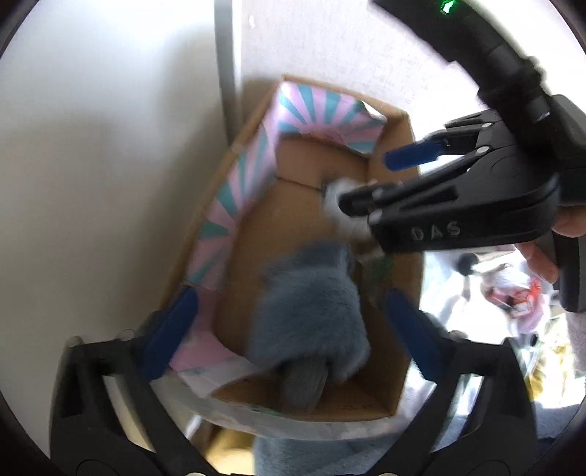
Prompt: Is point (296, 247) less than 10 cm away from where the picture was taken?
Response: No

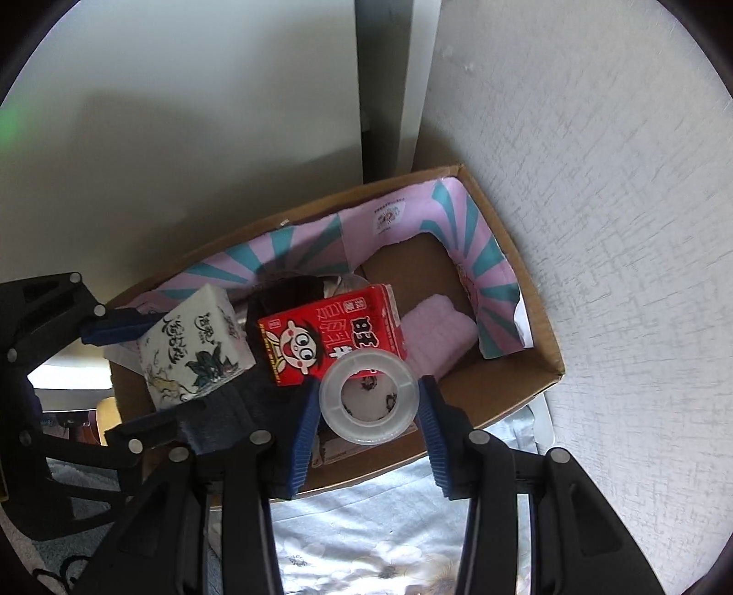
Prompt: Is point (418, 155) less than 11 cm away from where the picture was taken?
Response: No

